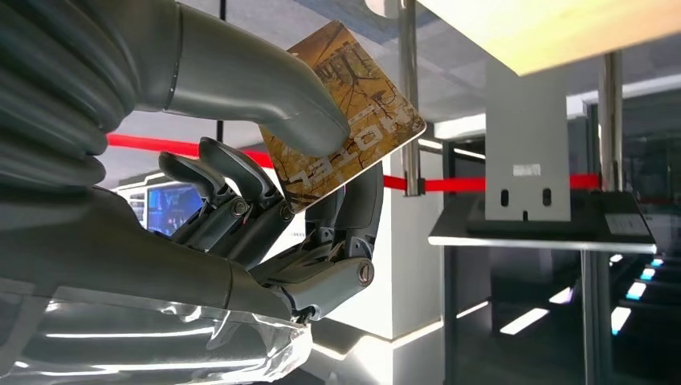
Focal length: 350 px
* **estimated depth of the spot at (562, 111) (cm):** 90.1
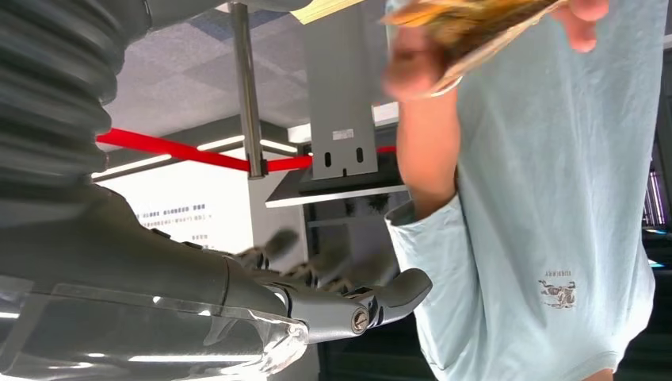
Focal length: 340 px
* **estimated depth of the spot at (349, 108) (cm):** 107.6
